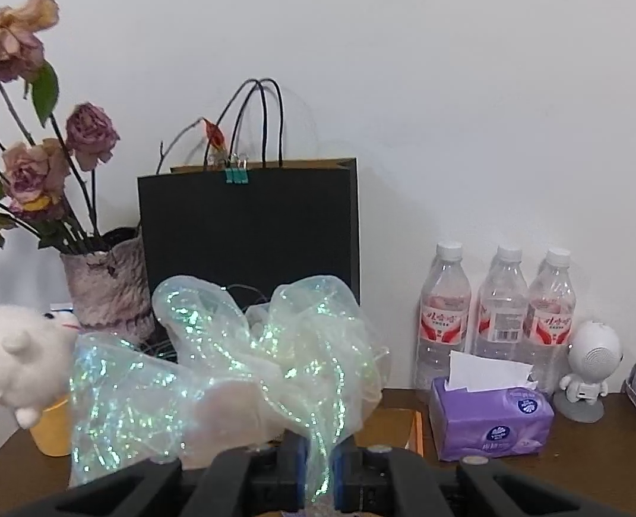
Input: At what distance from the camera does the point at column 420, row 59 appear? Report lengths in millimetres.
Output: 503 millimetres
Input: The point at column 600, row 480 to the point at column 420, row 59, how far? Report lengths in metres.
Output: 0.561 metres
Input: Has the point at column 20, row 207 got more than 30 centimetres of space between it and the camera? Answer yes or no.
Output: yes
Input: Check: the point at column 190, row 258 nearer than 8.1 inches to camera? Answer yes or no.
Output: no
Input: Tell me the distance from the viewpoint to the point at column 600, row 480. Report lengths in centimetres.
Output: 40.3 centimetres
